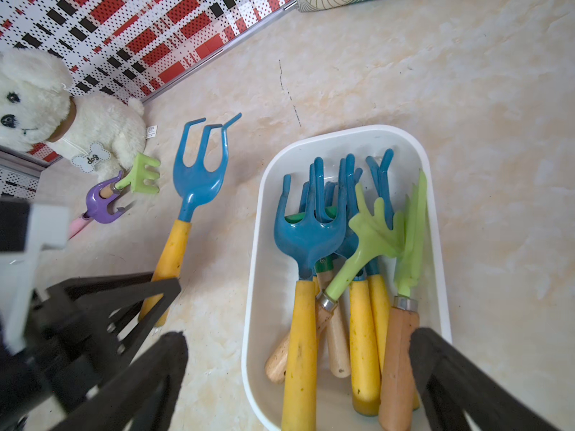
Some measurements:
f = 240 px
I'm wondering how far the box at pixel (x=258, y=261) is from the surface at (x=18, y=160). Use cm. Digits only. 87.8
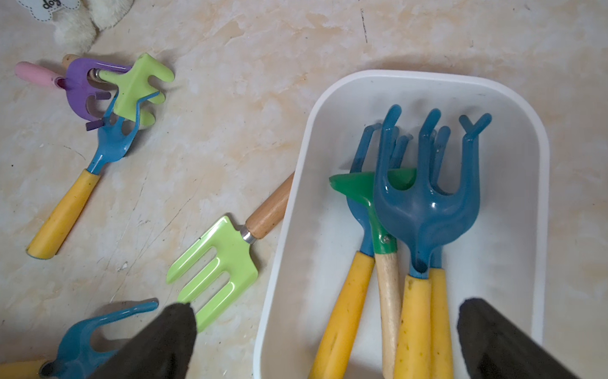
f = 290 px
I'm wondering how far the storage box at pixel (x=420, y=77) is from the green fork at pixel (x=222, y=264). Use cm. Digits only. 23.7
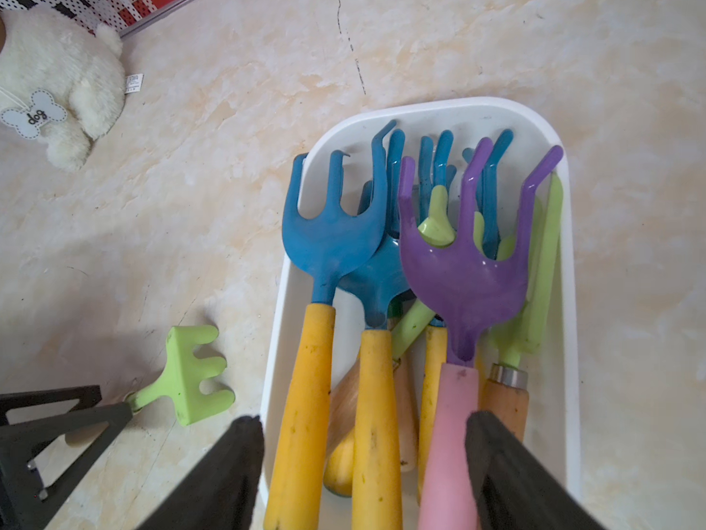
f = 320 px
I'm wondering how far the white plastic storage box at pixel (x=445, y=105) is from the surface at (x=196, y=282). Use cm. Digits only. 27.2
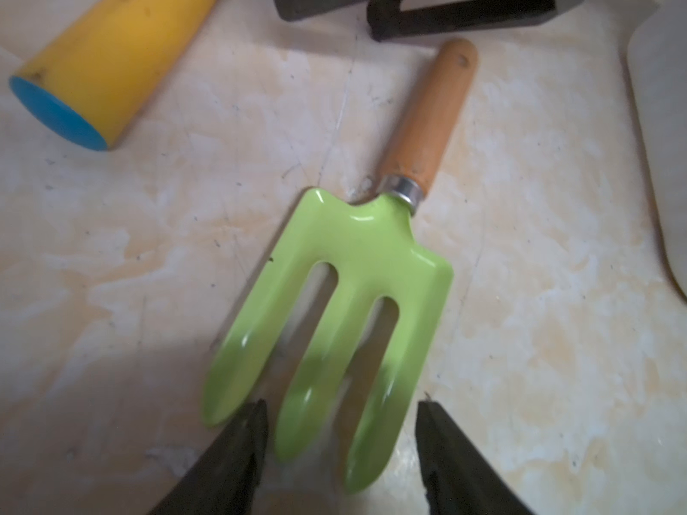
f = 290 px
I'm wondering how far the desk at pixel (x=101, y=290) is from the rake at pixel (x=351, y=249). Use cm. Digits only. 8.7
